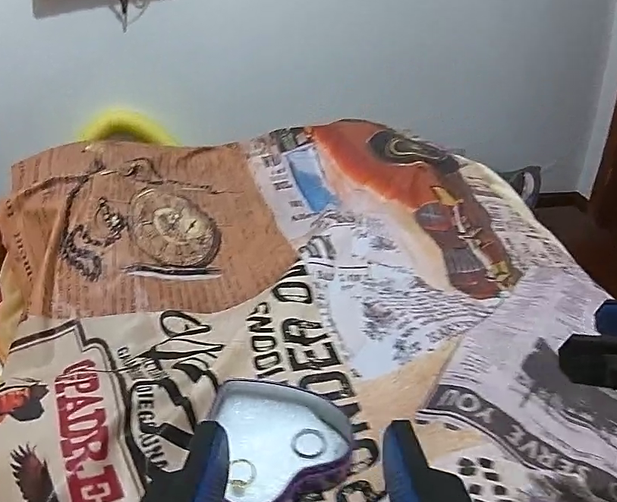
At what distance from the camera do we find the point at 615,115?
1763mm

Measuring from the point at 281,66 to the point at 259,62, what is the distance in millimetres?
73

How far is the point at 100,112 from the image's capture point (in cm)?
124.0

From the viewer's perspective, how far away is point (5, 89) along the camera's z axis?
3.557ft

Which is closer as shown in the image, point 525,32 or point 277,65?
point 277,65

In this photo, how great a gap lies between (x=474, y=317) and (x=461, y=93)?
1.45 metres

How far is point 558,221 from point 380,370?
196.5 cm

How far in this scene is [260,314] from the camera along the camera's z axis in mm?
397

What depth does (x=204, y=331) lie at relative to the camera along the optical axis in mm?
447

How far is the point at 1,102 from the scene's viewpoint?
3.601ft

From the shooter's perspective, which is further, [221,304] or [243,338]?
[221,304]

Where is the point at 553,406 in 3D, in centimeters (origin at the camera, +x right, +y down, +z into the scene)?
(18.1, 10.8, 29.4)

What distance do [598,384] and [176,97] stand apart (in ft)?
4.49

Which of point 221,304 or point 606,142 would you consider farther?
point 606,142

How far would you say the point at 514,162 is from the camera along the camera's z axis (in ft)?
6.14

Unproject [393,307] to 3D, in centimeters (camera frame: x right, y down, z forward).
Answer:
(7.7, 5.0, 41.5)

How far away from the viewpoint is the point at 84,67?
1.15 metres

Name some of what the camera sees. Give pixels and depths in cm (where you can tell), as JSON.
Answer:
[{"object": "gold ring", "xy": [242, 474]}, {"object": "newspaper-print blanket", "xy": [382, 299], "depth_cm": 42.9}, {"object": "purple heart-shaped jewelry box", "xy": [280, 462], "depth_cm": 26.9}]
